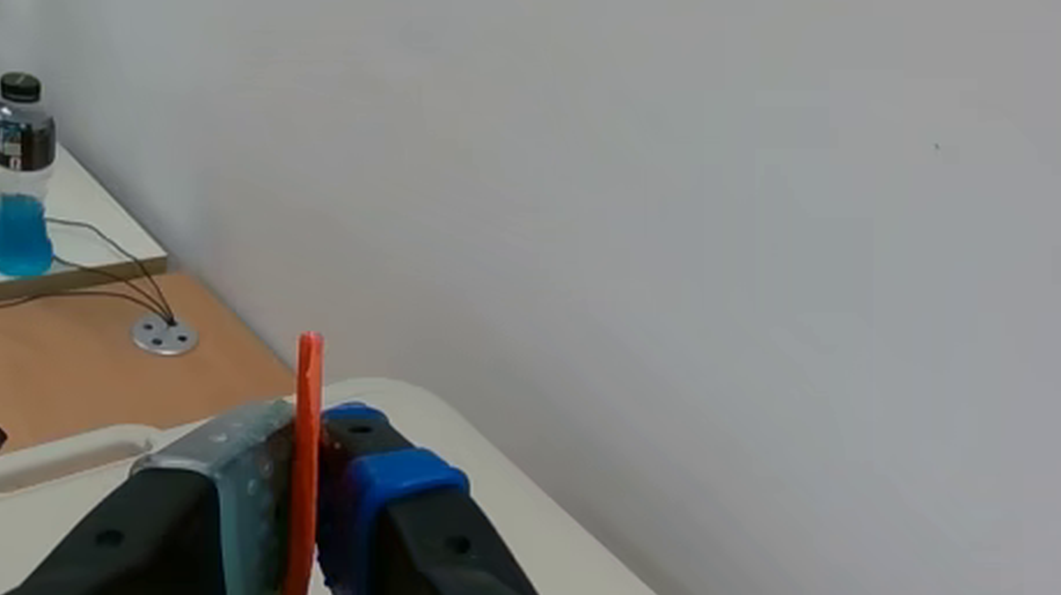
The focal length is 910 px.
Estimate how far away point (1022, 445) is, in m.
0.514
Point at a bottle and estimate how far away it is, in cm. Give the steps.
Location: (22, 128)
Opposite edges: (20, 72), (20, 274)
Size in pixels = 274 − 72 = 202 px
Actual size ≈ 22.5 cm
Distance from the camera = focal length × actual size / size in pixels = 910 × 22.5 / 202 = 101.4 cm
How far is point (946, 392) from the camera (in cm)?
53.8
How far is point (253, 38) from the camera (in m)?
0.938
